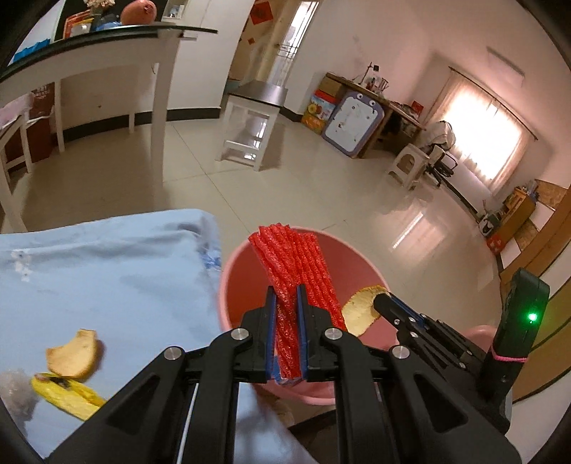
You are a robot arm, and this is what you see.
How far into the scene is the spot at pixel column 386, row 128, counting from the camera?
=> It's roughly 3067 millimetres from the lens.
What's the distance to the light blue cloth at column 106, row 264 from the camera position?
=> That's 185 millimetres.
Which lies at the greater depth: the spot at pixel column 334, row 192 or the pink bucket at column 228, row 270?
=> The spot at pixel column 334, row 192, I'd say.
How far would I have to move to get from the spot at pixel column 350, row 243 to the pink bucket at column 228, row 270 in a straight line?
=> 1035 millimetres or so.
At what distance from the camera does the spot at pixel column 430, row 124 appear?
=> It's roughly 3144 millimetres from the lens.
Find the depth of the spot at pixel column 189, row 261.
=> The depth is 228 millimetres.
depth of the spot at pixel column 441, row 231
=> It's 1912 millimetres away.
